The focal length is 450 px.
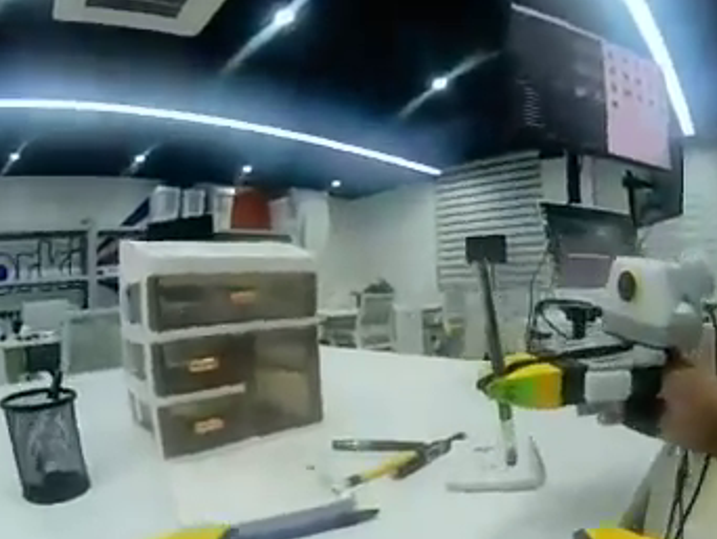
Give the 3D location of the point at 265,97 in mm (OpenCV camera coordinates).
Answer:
(-883, -1596, 3829)

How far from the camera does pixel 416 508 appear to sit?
0.321 m

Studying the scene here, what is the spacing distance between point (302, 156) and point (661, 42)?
4224 millimetres

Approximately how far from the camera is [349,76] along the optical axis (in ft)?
11.850

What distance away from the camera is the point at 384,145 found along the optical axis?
5.210 m

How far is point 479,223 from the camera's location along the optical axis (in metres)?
5.481

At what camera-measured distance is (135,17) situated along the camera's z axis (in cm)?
193.9

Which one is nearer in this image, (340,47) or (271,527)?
(271,527)

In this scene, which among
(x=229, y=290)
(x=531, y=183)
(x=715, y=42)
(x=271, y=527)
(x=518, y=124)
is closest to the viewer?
(x=271, y=527)

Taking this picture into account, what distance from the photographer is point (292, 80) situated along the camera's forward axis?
3.600 metres

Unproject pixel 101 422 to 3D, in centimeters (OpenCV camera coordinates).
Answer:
(-40.1, 21.8, 56.7)

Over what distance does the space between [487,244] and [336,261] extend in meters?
2.355

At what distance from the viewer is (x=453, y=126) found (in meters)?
4.700

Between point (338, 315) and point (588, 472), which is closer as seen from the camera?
point (588, 472)

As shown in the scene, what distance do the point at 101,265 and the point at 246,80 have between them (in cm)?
272.2

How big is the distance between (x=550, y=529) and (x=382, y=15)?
316.7 centimetres

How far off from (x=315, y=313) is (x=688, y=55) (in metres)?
3.852

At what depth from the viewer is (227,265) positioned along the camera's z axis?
0.485 meters

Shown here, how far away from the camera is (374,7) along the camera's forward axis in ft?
8.656

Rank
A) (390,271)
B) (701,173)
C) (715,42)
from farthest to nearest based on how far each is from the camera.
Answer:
(390,271) → (701,173) → (715,42)

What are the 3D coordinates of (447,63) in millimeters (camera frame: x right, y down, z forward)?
(701, -1754, 3407)

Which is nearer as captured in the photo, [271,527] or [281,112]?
[271,527]

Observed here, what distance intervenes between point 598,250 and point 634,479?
31.90 inches
